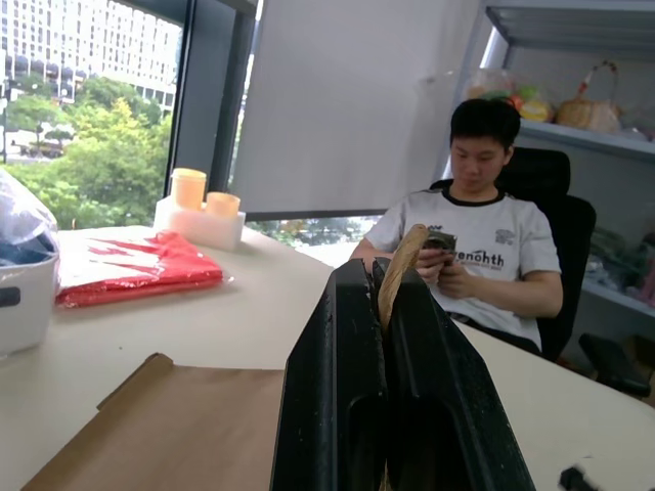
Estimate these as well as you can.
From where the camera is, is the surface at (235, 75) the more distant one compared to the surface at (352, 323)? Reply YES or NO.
YES

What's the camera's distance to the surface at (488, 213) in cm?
Roughly 106.3 cm

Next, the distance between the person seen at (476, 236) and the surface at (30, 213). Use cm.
Roughly 95.3 cm

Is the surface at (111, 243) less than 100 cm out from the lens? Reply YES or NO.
YES

